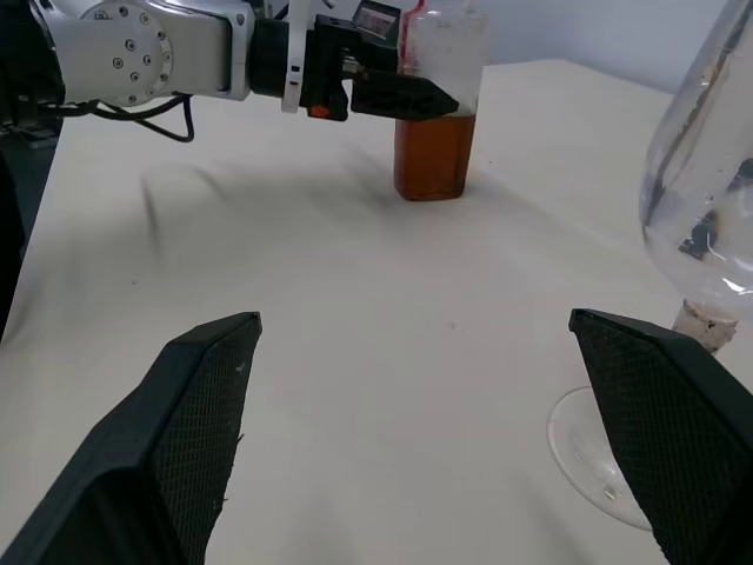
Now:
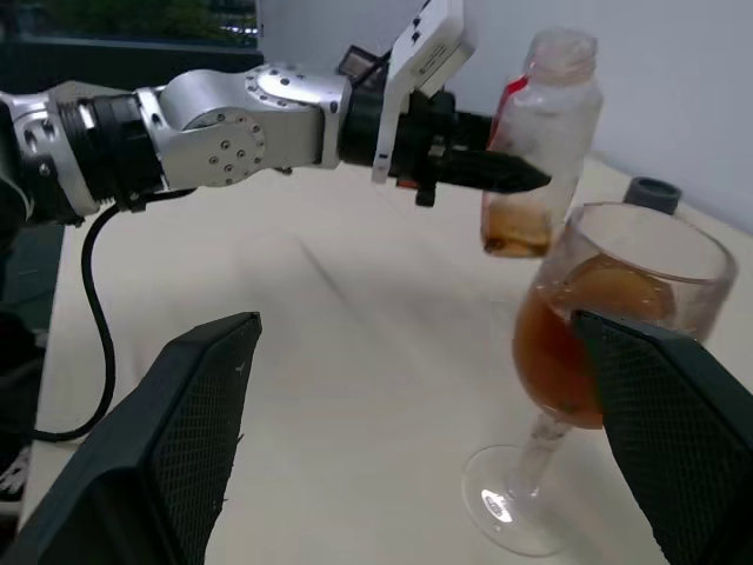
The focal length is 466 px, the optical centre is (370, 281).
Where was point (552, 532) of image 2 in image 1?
hidden
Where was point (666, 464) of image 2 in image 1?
on the gripper
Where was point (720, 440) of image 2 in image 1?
on the gripper
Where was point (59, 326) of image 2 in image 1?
[31, 278]
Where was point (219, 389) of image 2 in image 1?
on the gripper
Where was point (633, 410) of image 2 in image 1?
on the gripper
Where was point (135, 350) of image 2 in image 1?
[119, 299]
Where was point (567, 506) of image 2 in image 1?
hidden
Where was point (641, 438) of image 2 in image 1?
on the gripper
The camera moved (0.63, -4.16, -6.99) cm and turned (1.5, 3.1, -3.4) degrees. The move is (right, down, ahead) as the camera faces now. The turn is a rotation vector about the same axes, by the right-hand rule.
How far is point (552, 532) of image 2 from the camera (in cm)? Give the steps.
In image 1: hidden, so can't triangulate
Depth: about 25.8 cm
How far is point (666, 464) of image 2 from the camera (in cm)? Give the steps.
In image 1: it moves with the camera, so can't triangulate
Depth: about 7.2 cm
